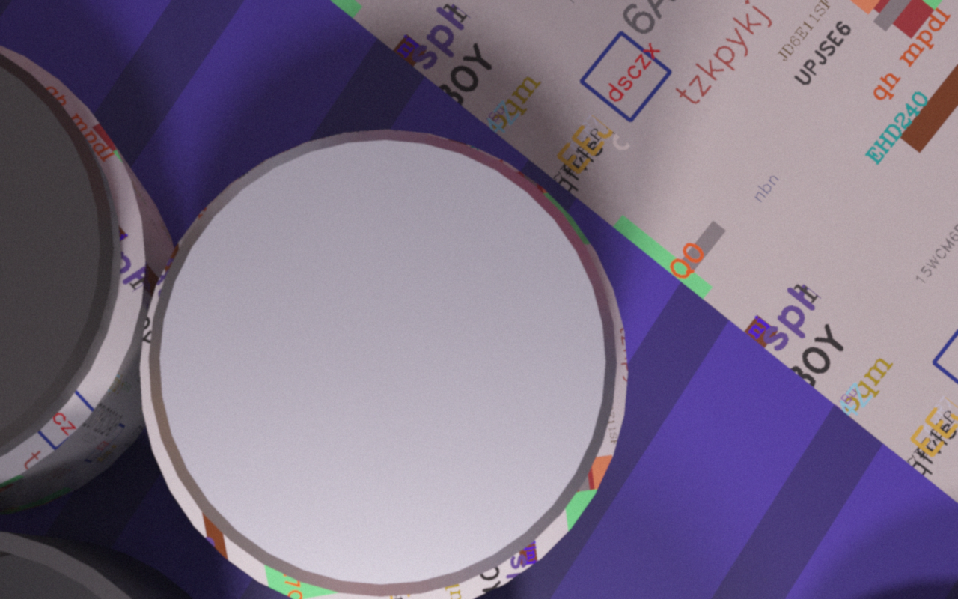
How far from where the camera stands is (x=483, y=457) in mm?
404

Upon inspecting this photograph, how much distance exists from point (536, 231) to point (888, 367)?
0.136 m

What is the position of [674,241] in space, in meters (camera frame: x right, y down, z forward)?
(0.040, -0.012, 0.522)

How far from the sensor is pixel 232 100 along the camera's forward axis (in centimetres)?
52.3

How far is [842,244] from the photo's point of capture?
0.523 meters

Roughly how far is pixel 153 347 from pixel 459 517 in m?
0.056

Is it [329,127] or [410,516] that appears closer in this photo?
[410,516]

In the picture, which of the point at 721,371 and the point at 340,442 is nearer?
the point at 340,442

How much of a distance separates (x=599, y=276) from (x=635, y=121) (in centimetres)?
12.0

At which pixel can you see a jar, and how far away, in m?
(383, 370), 0.406 m

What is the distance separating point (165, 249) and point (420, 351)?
0.093m

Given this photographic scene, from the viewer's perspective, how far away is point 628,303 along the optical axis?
1.707 ft

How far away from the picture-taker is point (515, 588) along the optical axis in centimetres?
51.3

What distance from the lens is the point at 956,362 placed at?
1.708 ft

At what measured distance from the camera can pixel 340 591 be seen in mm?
403

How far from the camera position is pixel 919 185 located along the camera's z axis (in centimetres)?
52.4

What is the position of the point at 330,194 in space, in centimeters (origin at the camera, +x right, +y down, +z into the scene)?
(-2.4, -1.7, 40.8)
